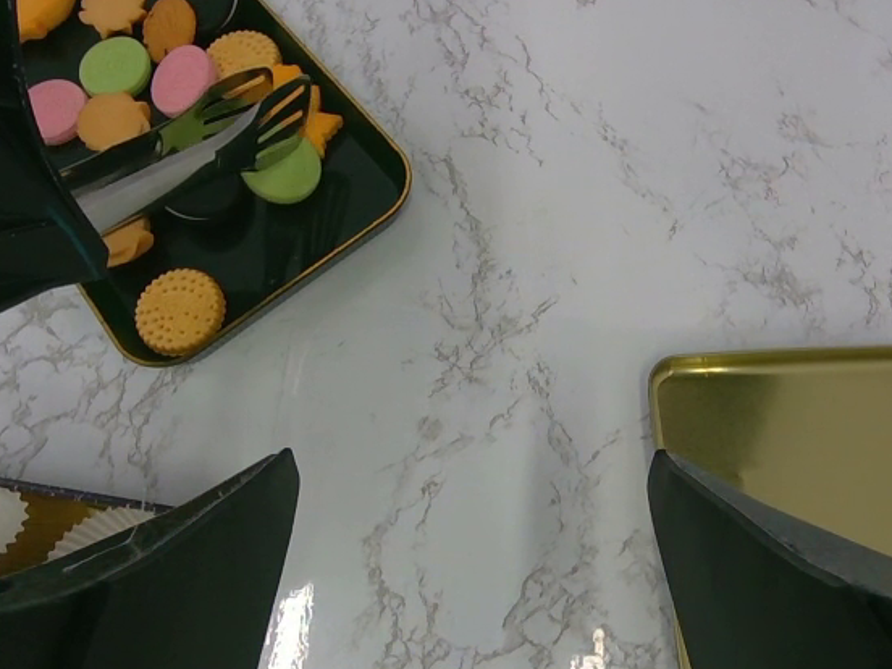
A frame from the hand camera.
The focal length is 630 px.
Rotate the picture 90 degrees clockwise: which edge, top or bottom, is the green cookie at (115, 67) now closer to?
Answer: top
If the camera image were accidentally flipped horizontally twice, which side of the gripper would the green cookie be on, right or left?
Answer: left
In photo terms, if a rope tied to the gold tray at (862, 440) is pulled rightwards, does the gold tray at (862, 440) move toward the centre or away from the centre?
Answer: away from the centre
